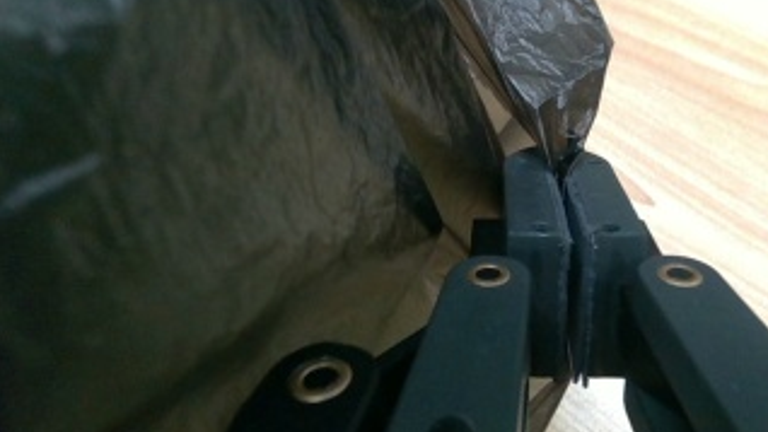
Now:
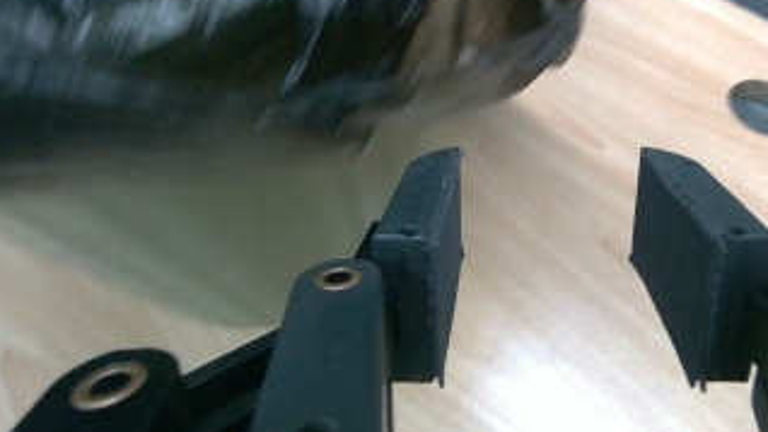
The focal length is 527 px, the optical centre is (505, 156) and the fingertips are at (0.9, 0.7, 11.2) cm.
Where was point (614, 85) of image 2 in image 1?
[661, 97]
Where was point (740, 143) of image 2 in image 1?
out of view
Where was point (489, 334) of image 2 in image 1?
out of view
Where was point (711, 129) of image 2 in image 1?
out of view
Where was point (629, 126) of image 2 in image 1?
[686, 162]
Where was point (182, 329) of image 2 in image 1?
out of view
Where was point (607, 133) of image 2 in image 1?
[655, 178]
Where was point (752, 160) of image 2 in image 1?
out of view
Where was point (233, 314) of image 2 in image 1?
out of view
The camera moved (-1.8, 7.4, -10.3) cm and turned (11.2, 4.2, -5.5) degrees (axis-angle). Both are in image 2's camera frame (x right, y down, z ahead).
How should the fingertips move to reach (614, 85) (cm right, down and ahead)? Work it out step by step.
Match in image 1: (661, 97)
Lens distortion: small
Without the rotation = (661, 97) rotated by (-11.2, -4.2, 5.5) degrees = (620, 214)
Parallax in y = 214 - 85 = 129 px
Pixels from centre = 214 - 156 = 58 px
Depth = (focal length · move down - pixels from centre · move ahead) / parallax = (527 · 7.4 - 58 · (-10.3)) / 129 = (3899.8 - (-597.4)) / 129 = 4497.2 / 129 = 34.9 cm
Right of the camera = (x - centre x) · depth / focal length = (614 - 505) · 34.9 / 527 = 7.2 cm
Down from the camera = (y - centre y) · depth / focal length = (85 - 156) · 34.9 / 527 = -4.7 cm
From the fingertips = (right, down, depth) - fingertips = (7.2, -4.7, 34.9) - (0.9, 0.7, 11.2) = (6.3, -5.4, 23.7) cm
Would closing now pinch that exact spot? no
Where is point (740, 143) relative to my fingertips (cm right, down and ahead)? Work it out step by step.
Match in image 1: out of view, so can't triangulate
Depth ≈ 33.2 cm
Right of the camera = (x - centre x) · depth / focal length = (740 - 505) · 33.2 / 527 = 14.8 cm
Down from the camera = (y - centre y) · depth / focal length = (143 - 156) · 33.2 / 527 = -0.8 cm
From the fingertips = (right, down, depth) - fingertips = (14.8, -0.8, 33.2) - (0.9, 0.7, 11.2) = (13.9, -1.5, 22.0) cm
Would closing now pinch that exact spot? no
